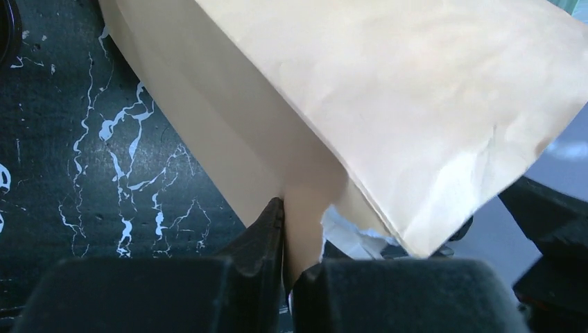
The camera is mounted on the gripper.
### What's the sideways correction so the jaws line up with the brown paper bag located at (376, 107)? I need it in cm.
From here, 3.5 centimeters right.

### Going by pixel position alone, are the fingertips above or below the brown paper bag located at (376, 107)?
In the frame, the fingertips are below the brown paper bag located at (376, 107).

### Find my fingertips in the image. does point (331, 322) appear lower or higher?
In the image, point (331, 322) appears lower than the fingertips.

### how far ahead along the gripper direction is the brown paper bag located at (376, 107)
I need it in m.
Something like 0.007 meters.

